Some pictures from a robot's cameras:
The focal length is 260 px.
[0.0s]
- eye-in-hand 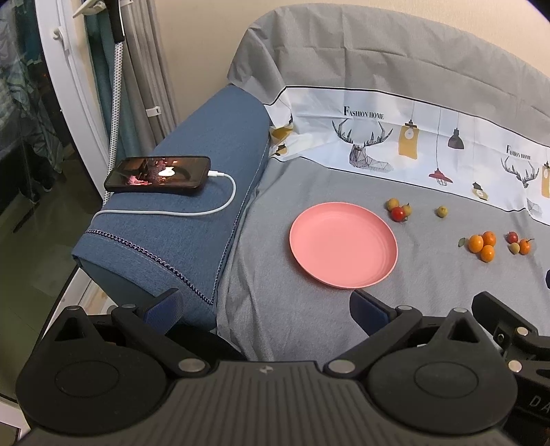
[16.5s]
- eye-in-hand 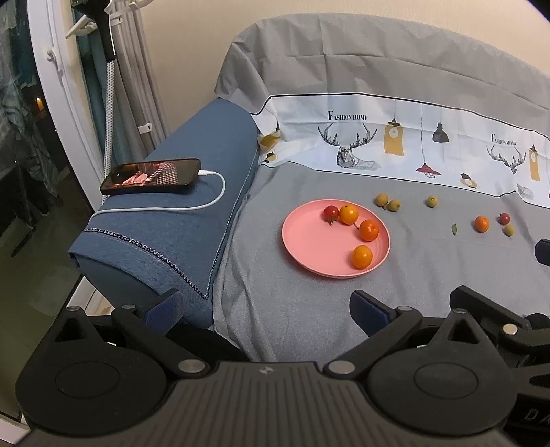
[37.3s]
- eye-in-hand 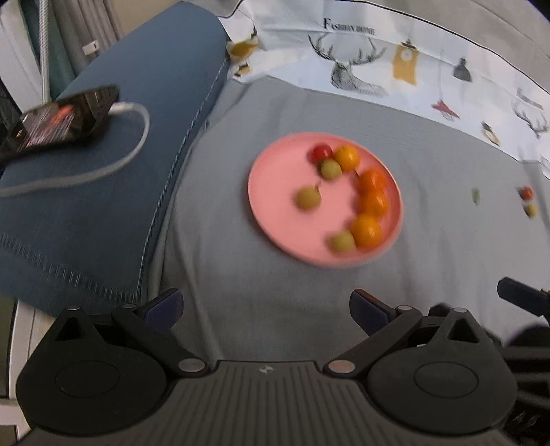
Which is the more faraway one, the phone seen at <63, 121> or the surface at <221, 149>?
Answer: the surface at <221, 149>
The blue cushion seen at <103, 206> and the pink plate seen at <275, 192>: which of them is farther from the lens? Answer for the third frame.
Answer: the pink plate
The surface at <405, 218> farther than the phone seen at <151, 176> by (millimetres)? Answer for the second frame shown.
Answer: 142 millimeters
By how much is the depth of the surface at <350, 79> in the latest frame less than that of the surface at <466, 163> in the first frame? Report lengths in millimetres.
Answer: 140 millimeters
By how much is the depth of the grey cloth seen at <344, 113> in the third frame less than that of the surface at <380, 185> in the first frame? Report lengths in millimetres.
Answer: 169 millimeters
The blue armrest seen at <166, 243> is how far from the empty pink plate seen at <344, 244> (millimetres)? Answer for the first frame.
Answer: 311 millimeters
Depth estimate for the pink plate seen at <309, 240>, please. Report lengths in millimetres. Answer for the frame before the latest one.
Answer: 466 millimeters
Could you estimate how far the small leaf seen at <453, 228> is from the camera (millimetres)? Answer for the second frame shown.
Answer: 459 millimeters
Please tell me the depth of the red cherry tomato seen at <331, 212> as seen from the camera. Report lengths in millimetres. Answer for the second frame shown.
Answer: 493 millimeters
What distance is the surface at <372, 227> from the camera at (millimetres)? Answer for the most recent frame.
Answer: 277 millimeters
